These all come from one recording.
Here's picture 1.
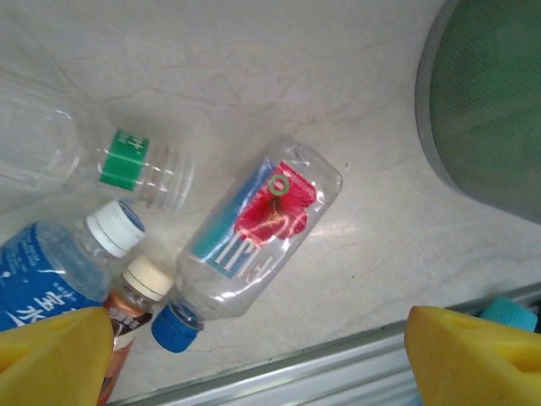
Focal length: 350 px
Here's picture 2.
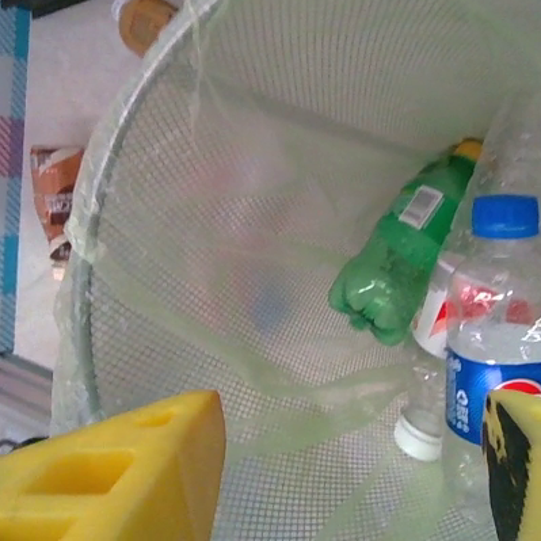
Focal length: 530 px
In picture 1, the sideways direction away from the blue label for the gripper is right.
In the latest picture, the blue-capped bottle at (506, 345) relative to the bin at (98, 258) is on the right.
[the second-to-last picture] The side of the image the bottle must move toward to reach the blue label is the left.
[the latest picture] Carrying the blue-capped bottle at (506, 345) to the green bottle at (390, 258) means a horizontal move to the left in the frame.
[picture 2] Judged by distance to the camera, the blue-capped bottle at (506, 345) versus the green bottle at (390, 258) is closer.
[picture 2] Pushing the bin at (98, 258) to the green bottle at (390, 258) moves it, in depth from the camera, farther
